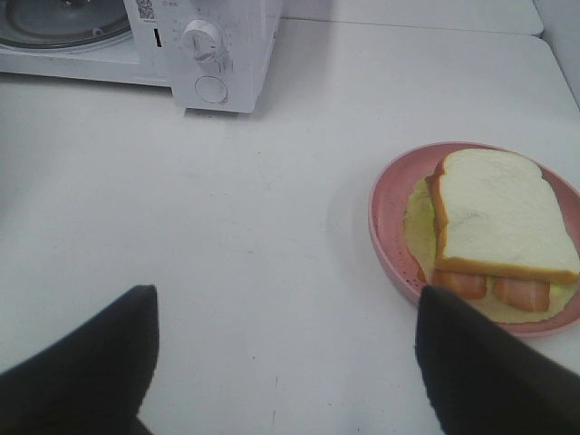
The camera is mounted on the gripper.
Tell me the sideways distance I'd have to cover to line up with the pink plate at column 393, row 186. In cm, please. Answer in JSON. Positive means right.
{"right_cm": 11.0}

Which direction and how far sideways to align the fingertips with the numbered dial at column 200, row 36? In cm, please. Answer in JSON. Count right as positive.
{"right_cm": -7.8}

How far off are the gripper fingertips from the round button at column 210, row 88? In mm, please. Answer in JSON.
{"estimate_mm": 420}

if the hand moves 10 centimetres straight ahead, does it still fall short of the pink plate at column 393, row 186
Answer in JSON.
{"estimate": true}

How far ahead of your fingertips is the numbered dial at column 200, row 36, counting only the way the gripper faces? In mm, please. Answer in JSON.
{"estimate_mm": 362}

